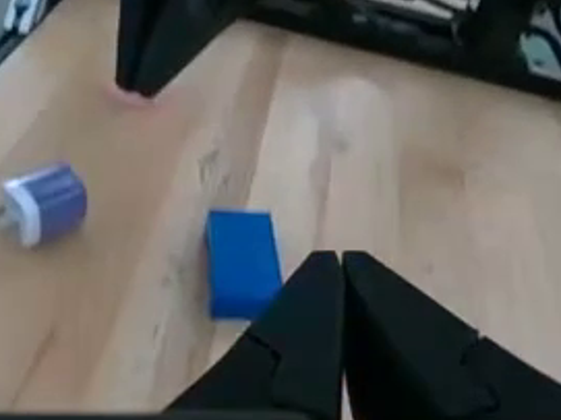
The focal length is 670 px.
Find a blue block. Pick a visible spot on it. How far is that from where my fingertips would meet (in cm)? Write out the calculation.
Where the fingertips would meet: pixel (337, 276), depth ≈ 10.9 cm
Blue block: pixel (239, 230), depth ≈ 34.7 cm
Forward = object depth - fingertip depth = 34.7 - 10.9 = 23.8 cm
Right of the fingertips ≈ -2.7 cm
Down from the fingertips ≈ 1.7 cm
Distance = sqrt(forward^2 + right^2 + down^2) = sqrt(23.8^2 + (-2.7)^2 + 1.7^2) = 24.0 cm
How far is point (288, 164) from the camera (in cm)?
43.0
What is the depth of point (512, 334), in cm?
35.4
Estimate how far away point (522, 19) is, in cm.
56.7
